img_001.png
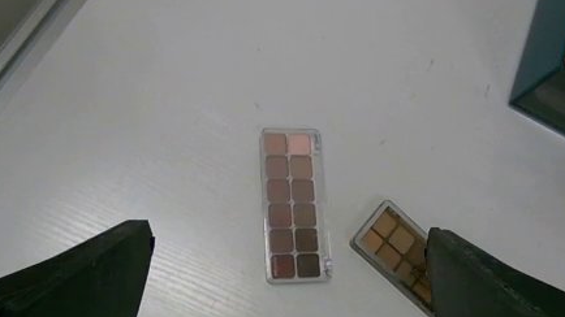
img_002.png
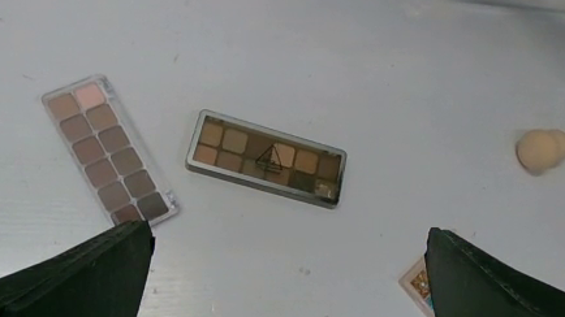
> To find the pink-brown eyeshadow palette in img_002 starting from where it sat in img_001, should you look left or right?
Left
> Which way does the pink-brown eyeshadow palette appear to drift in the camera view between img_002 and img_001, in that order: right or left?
Right
